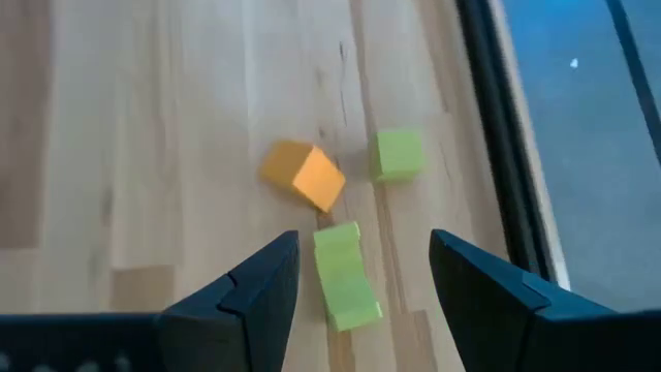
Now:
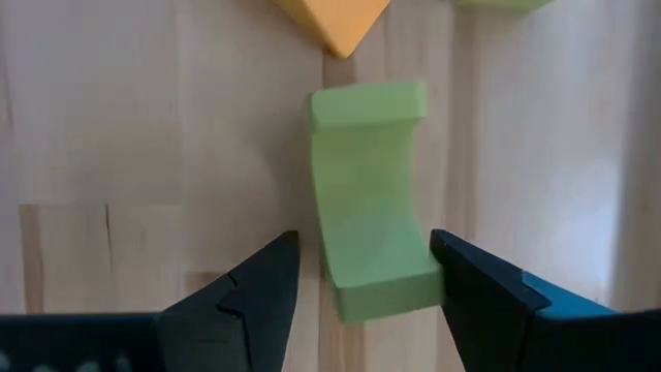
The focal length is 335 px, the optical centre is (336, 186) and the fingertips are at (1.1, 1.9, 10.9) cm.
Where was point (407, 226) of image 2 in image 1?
[364, 286]
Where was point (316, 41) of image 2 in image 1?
[311, 207]
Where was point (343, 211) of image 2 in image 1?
[332, 281]
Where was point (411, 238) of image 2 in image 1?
[366, 289]
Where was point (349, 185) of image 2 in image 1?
[334, 270]
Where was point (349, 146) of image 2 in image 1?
[331, 253]
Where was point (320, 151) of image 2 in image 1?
[319, 256]
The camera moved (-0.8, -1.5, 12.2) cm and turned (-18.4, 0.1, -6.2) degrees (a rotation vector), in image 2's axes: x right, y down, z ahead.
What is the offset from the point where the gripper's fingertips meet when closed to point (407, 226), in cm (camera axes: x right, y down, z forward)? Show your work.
In image 1: (364, 286)
Lens distortion: small
Corrected for the turn = (364, 286) rotated by (18.4, -0.1, 6.2) degrees = (357, 178)
Parallax in x = 357 - 407 = -50 px
Pixels from centre = 357 - 336 = 21 px
Depth = (focal length × move right - pixels from centre × move ahead) / parallax = (335 × (-0.8) - 21 × 12.2) / (-50) = (-268 - 256.2) / (-50) = -524.2 / (-50) = 10.5 cm
Right of the camera = (x - centre x) × depth / focal length = (407 - 336) × 10.5 / 335 = 2.2 cm
Down from the camera = (y - centre y) × depth / focal length = (226 - 186) × 10.5 / 335 = 1.3 cm
From the fingertips = (right, down, depth) - fingertips = (2.2, 1.3, 10.5) - (1.1, 1.9, 10.9) = (1.1, -0.6, -0.4) cm
Between the fingers? yes
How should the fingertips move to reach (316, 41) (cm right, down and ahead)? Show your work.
In image 1: (311, 207)
Lens distortion: small
Corrected for the turn = (311, 207) rotated by (18.4, -0.1, 6.2) degrees = (313, 95)
Parallax in y = 95 - 41 = 54 px
Pixels from centre = 95 - 186 = -91 px
Depth = (focal length × move down - pixels from centre × move ahead) / parallax = (335 × (-1.5) - (-91) × 12.2) / 54 = (-502.5 - (-1110.2)) / 54 = 607.7 / 54 = 11.3 cm
Right of the camera = (x - centre x) × depth / focal length = (316 - 336) × 11.3 / 335 = -0.7 cm
Down from the camera = (y - centre y) × depth / focal length = (41 - 186) × 11.3 / 335 = -4.9 cm
From the fingertips = (right, down, depth) - fingertips = (-0.7, -4.9, 11.3) - (1.1, 1.9, 10.9) = (-1.8, -6.8, 0.4) cm
Between the fingers? no
